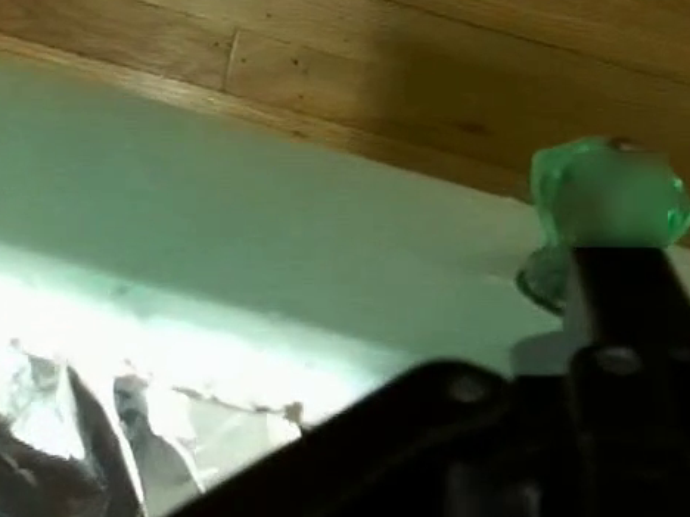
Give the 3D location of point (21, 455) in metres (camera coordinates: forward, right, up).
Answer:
(0.256, -0.074, -0.045)

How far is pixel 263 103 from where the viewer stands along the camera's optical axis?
3.113 feet

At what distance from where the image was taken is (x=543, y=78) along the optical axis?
0.905 meters

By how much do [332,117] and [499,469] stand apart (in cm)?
83.8

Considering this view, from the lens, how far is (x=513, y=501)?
0.406 feet

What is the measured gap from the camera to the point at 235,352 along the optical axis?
6.14 inches

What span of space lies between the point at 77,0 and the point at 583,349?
0.879m

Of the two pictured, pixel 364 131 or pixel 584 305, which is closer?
pixel 584 305

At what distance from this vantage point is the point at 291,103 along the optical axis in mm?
946

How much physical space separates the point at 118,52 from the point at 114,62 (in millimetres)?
10

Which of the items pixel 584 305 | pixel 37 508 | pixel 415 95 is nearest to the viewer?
pixel 584 305

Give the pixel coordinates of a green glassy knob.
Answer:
(562,187)

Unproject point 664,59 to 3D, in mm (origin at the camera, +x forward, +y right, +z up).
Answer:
(884, 267, 167)

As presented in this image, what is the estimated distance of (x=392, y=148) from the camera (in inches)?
37.25

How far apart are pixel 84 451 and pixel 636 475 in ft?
0.605

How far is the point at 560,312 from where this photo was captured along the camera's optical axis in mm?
172

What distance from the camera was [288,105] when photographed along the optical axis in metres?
0.947

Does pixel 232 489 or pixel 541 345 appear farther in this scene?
pixel 541 345
